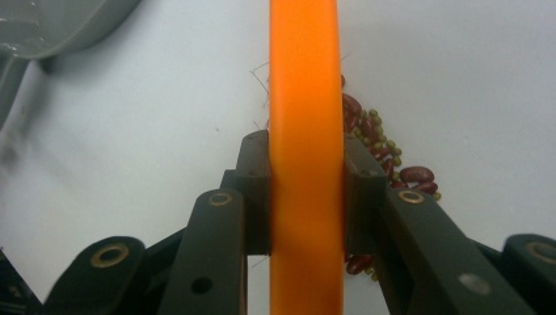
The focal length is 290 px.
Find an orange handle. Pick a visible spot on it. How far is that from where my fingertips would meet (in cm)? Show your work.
Where the fingertips would meet: pixel (300, 174), depth ≈ 11.2 cm
Orange handle: pixel (306, 93), depth ≈ 8.3 cm
Forward = object depth - fingertip depth = 8.3 - 11.2 = -2.9 cm
Right of the fingertips ≈ -0.1 cm
Down from the fingertips ≈ -2.5 cm
Total distance = √(forward² + right² + down²) = √((-2.9)² + (-0.1)² + (-2.5)²) = 3.8 cm
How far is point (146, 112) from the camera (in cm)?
22.3
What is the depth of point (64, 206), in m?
0.247
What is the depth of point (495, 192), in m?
0.135
